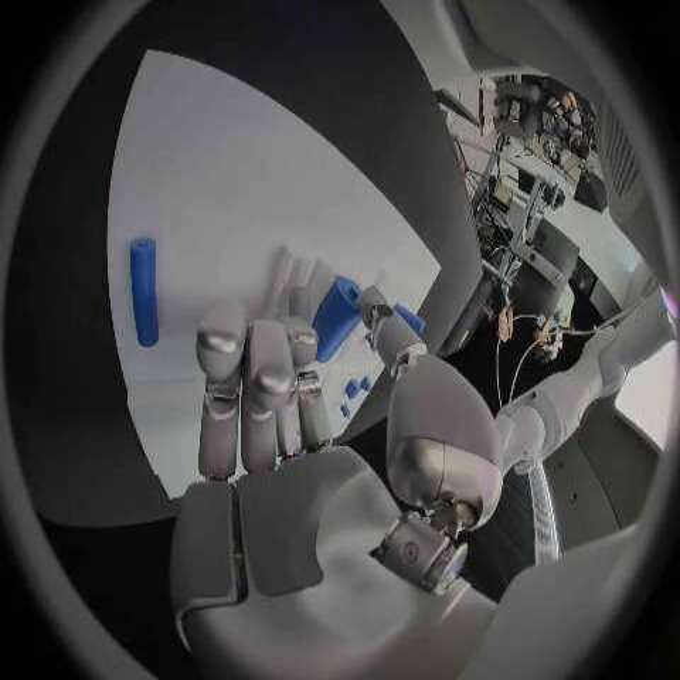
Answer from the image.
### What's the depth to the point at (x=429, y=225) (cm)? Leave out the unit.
20.9

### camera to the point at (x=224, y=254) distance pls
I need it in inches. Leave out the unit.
3.9

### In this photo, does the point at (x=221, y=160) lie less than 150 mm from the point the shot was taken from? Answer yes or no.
Yes.

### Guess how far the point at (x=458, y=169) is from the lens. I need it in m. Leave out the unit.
0.176

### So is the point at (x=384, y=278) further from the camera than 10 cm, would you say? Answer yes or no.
Yes.

